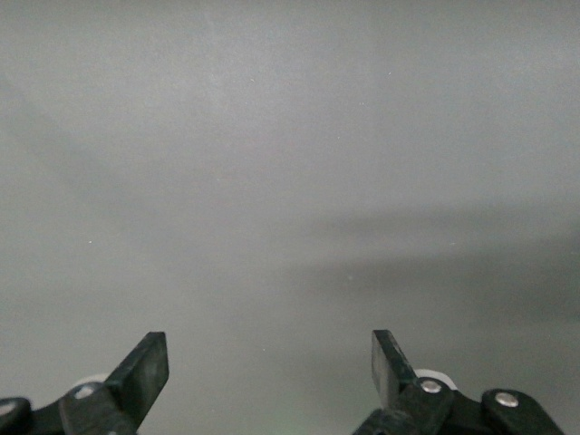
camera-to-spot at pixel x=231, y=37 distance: 46 cm
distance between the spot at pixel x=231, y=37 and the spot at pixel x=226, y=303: 38 cm
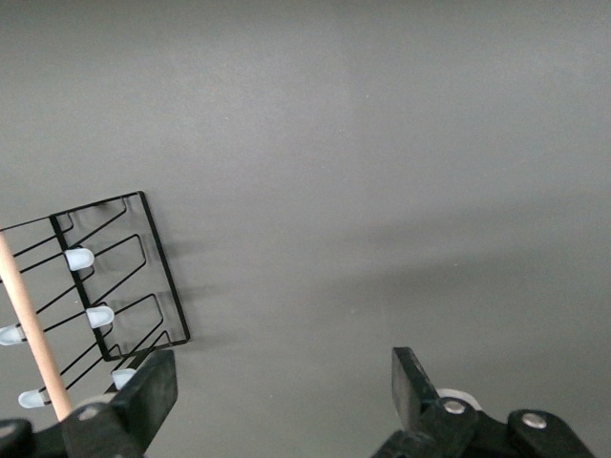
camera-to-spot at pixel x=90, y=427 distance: 10 cm
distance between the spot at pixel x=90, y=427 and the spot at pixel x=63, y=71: 52 cm
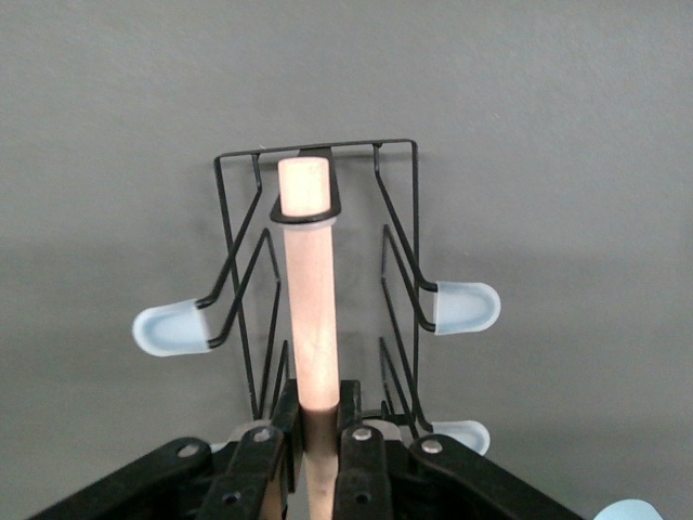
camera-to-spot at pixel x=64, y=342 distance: 34 cm
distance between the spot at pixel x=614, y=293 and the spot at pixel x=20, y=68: 49 cm
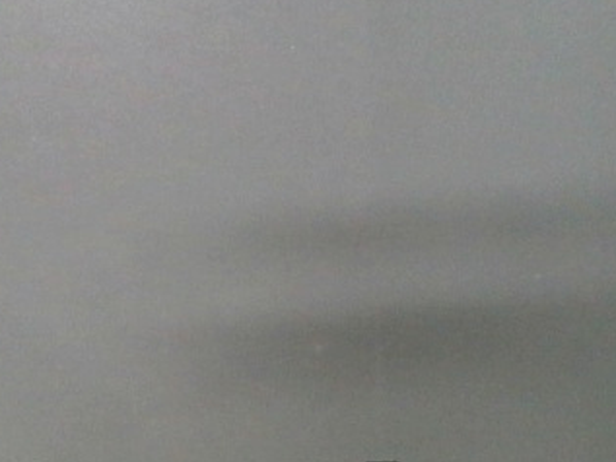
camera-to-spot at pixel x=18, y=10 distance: 46 cm
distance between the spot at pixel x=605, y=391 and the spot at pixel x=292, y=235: 25 cm
